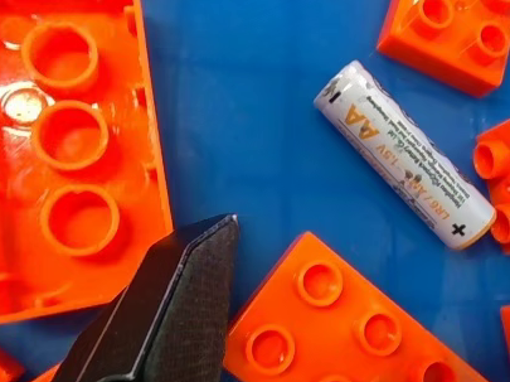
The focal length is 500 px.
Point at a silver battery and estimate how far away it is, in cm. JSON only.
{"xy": [353, 101], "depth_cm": 10.8}
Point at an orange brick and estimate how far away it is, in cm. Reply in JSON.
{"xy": [320, 343], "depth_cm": 9.6}
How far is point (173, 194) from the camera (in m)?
0.105
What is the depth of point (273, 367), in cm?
9.2
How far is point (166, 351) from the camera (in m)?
0.063
